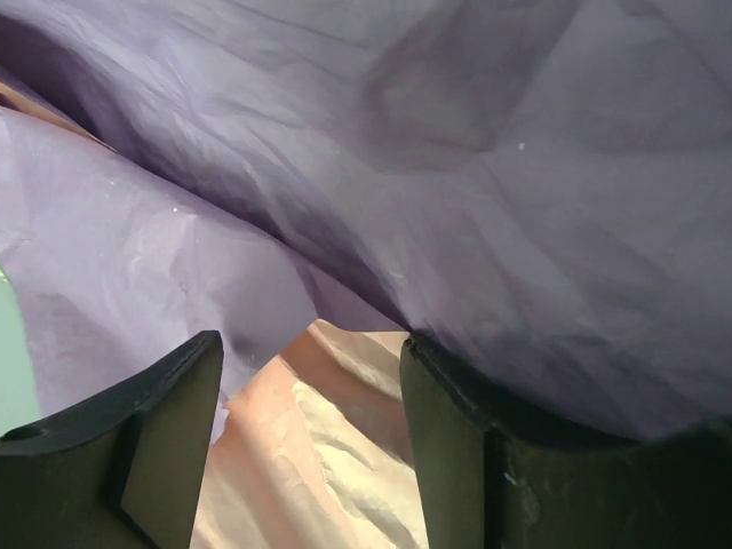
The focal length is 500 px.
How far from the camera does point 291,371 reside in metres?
0.18

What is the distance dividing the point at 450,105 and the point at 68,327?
0.22 m

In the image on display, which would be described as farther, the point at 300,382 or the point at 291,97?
the point at 300,382

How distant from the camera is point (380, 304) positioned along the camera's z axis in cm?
14.7

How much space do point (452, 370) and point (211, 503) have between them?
0.14 m

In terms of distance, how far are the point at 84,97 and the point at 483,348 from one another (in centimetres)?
19.1

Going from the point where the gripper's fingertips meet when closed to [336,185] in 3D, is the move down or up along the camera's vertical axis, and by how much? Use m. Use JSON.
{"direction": "up", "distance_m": 0.044}

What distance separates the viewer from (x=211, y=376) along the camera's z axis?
13.0 centimetres

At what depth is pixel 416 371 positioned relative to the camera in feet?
0.40

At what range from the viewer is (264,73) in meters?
0.12

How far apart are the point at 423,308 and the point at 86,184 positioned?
15.8 centimetres

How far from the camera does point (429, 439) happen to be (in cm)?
11.3

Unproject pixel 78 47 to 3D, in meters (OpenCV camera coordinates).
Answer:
(-0.108, -0.085, 0.175)

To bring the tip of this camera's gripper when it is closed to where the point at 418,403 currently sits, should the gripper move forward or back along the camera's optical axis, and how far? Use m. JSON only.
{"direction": "back", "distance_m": 0.024}

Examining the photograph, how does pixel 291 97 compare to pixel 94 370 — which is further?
pixel 94 370

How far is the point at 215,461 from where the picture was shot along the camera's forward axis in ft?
0.67

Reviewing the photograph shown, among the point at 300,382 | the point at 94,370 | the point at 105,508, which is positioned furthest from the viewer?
the point at 94,370

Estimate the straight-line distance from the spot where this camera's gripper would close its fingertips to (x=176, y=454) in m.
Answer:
0.06

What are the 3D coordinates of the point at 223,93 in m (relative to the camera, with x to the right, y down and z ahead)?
(-0.040, -0.052, 0.137)

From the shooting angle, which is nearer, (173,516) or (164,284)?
(173,516)

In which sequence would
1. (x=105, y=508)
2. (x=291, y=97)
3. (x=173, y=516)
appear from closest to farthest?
(x=105, y=508), (x=173, y=516), (x=291, y=97)

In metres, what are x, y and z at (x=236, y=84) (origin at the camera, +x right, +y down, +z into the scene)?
(-0.036, -0.052, 0.133)

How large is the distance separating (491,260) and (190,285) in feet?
0.35

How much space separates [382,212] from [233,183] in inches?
2.39

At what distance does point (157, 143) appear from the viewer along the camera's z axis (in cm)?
18.1

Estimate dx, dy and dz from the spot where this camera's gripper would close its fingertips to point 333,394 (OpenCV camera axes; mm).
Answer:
(6, 21, 22)

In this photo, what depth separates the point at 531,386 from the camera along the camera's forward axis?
0.12 meters
